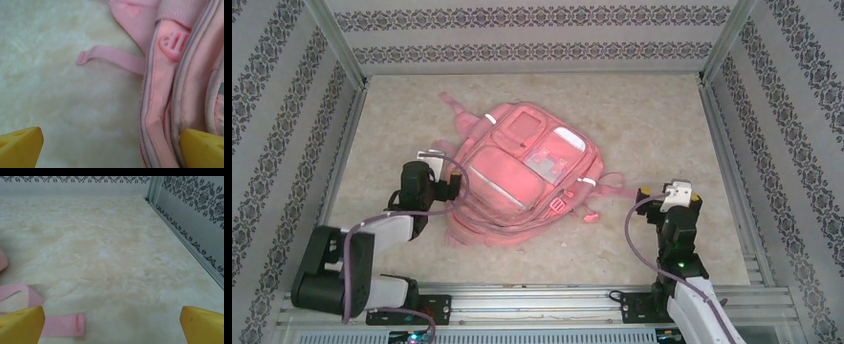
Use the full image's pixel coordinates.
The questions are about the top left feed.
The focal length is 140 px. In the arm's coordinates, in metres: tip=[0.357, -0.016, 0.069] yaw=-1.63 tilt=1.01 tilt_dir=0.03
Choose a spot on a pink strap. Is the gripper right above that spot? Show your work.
Pink strap: pixel (112, 59)
Going straight down, the gripper lands at: (118, 147)
Error right in the picture ≈ -0.006 m
Error up in the picture ≈ 0.114 m
Picture right, in the arm's axes = (cos(yaw), sin(yaw)) = (cos(-1.63), sin(-1.63)) = (-0.059, -0.998)
Picture up, in the arm's axes = (-sin(yaw), cos(yaw)) = (0.998, -0.059)
Move = error right × picture right + error up × picture up = -0.006 × (-0.059, -0.998) + 0.114 × (0.998, -0.059) = (0.114, -0.001) m
Target = tip + move = (0.357, -0.016) + (0.114, -0.001) = (0.471, -0.017) m
Length of the move = √(0.114² + (-0.001)²) = 0.114 m
Lined up (within 0.02 m)? 0.114 ≥ 0.02, so no
